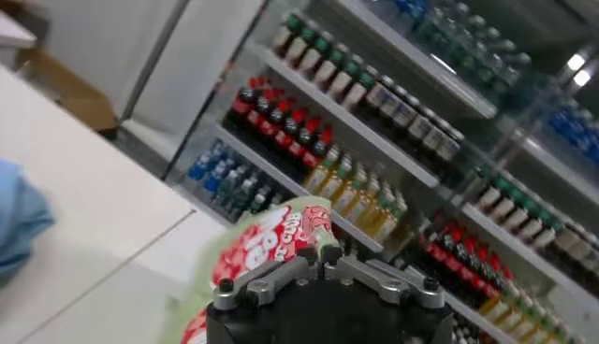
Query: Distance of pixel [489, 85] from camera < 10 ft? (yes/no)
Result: Yes
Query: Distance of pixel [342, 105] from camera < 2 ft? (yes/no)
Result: No
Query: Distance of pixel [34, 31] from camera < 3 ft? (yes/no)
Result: No
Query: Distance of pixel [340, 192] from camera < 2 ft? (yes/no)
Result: No
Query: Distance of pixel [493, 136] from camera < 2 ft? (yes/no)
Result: No
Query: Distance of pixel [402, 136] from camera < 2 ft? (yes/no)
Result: No
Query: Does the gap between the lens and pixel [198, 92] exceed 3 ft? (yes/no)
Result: Yes
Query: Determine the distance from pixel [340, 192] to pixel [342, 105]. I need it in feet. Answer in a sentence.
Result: The segment joining pixel [340, 192] and pixel [342, 105] has a length of 1.2 ft.
